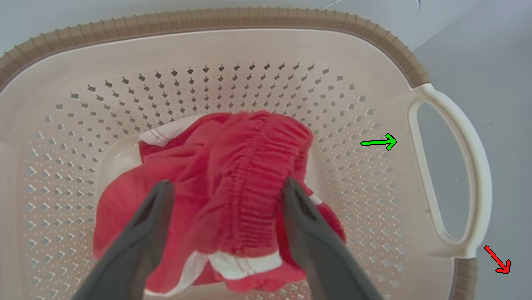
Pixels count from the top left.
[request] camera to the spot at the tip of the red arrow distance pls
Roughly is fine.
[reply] The camera is 419 mm from the spot at the tip of the red arrow.
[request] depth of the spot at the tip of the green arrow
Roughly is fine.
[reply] Depth: 181 mm.
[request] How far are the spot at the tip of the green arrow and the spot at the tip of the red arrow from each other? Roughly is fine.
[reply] They're about 412 mm apart.
